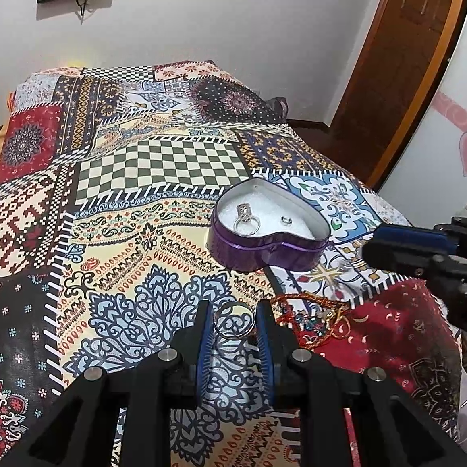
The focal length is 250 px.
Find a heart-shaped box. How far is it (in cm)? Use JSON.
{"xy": [294, 246], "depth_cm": 19.1}
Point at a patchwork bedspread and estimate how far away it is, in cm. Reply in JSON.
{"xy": [81, 261], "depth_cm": 17.5}
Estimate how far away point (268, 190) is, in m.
0.24
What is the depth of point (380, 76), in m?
1.35
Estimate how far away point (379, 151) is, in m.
1.57
